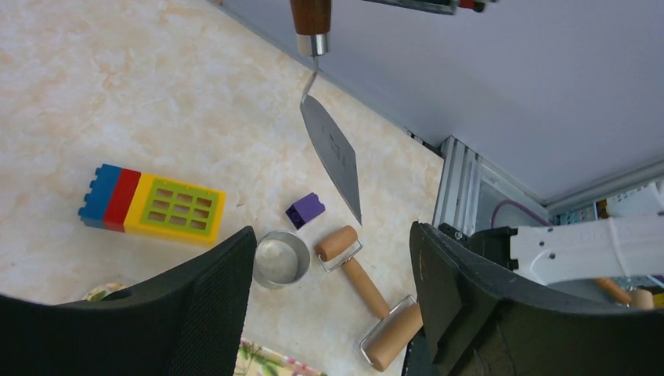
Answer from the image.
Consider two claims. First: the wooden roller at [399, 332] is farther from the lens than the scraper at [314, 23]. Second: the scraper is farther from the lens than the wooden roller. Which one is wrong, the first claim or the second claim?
the second claim
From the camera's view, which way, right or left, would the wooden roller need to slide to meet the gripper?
left
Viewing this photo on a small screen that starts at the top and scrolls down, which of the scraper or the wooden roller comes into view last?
the wooden roller
